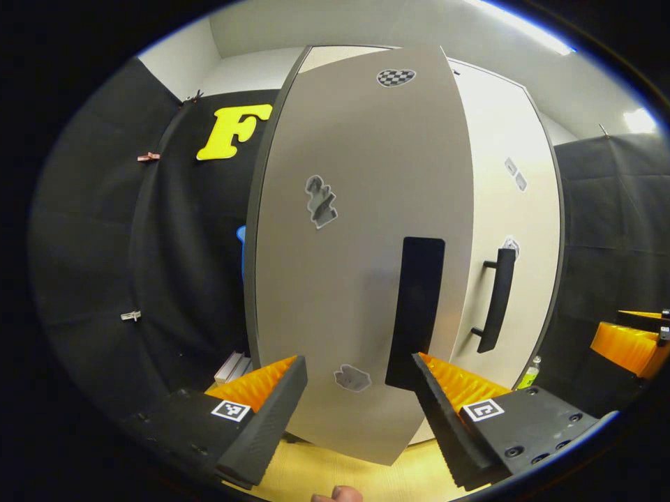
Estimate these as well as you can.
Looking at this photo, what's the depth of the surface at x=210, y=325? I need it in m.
Roughly 0.769 meters.
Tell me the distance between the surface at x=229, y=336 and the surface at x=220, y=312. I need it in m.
Roughly 0.123 meters in a straight line.
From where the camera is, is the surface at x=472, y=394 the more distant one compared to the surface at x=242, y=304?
No.
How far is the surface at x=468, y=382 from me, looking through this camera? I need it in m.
Close to 0.084 meters.
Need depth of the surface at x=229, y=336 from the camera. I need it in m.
Roughly 0.788 meters from the viewpoint.
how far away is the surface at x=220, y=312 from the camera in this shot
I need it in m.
It's 0.783 meters away.
